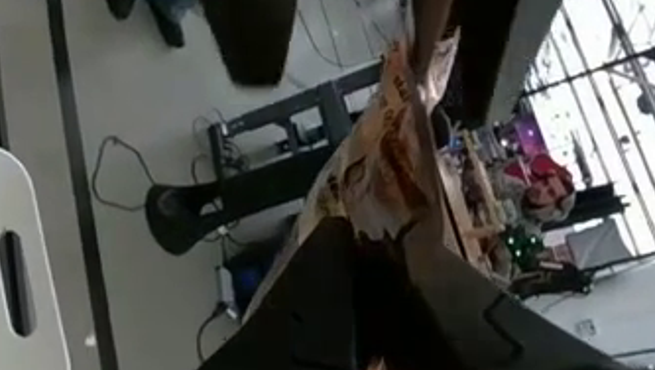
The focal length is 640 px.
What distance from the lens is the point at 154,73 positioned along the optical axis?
2.357 metres

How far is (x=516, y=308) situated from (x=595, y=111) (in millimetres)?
3963

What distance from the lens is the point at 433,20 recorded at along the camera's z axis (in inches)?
3.55

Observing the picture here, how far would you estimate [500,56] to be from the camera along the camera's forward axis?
9.0 centimetres

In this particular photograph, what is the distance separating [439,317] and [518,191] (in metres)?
3.466

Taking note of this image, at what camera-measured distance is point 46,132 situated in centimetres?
170.2

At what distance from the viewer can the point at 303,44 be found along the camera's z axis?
3.973m

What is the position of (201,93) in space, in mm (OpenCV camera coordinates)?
(-541, -393, 2688)

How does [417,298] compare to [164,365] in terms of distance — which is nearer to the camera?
[417,298]

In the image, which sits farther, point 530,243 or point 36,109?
point 530,243

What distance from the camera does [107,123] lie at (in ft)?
6.500

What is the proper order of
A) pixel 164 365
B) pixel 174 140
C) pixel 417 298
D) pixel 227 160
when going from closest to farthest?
pixel 417 298 → pixel 164 365 → pixel 174 140 → pixel 227 160

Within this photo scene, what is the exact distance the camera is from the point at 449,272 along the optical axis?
0.083m

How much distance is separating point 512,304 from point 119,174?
6.617 feet

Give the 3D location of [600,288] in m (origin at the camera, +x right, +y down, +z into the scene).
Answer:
(1.467, 0.549, 3.569)

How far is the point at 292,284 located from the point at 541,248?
3.270m

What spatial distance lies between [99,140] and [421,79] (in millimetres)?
1972

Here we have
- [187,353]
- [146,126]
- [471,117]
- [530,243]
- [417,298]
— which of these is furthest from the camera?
[530,243]

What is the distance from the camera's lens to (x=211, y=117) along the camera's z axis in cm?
270.8

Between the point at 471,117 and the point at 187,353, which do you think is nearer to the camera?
the point at 471,117

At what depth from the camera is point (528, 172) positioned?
3437mm

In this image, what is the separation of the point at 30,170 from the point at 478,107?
67.22 inches

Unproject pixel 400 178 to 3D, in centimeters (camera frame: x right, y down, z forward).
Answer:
(1.1, -0.1, 9.5)
